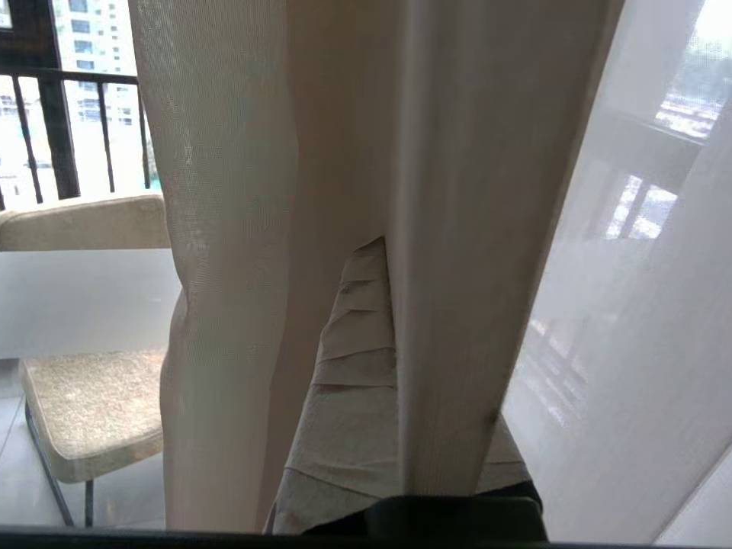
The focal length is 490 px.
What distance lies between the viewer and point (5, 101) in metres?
1.561

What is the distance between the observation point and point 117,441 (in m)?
1.142

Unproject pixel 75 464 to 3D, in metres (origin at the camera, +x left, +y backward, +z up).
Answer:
(0.660, -1.087, -0.432)

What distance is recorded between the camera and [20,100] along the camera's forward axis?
1.577 metres

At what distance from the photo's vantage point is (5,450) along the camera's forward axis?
58.94 inches

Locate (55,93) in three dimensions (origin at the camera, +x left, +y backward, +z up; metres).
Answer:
(1.029, -1.598, 0.601)

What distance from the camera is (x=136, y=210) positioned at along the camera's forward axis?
147.3cm

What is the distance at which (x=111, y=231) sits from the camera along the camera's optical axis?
1.442 metres

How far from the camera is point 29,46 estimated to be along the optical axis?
1.516m

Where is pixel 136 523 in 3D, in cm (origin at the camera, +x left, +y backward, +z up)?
(64.4, -135.1, -70.1)

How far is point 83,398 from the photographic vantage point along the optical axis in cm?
123.5

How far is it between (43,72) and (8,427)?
1.162 meters

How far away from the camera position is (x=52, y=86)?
5.202 feet
